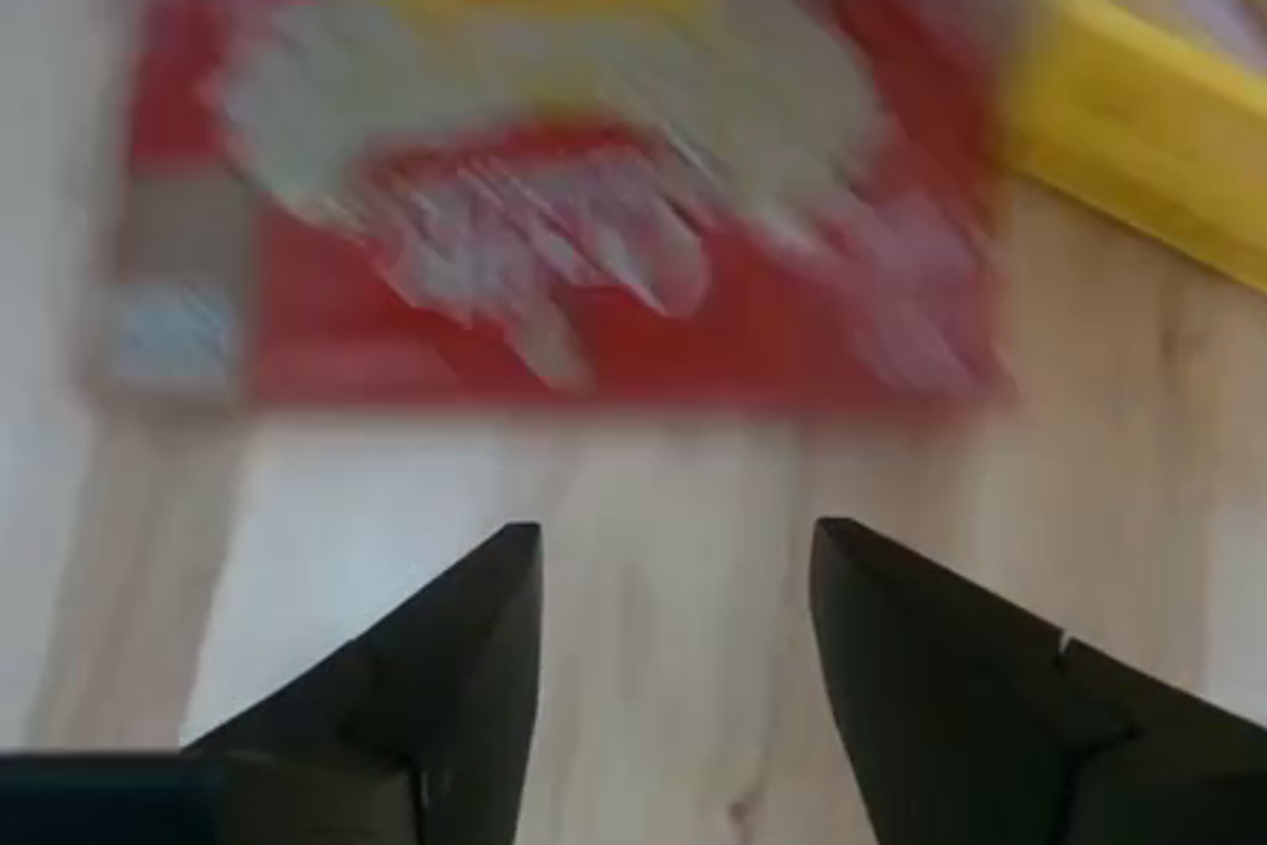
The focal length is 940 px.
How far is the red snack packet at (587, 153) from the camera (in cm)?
17.1
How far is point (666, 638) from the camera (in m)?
0.166
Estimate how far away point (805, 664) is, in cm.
16.5
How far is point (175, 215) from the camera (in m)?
0.170
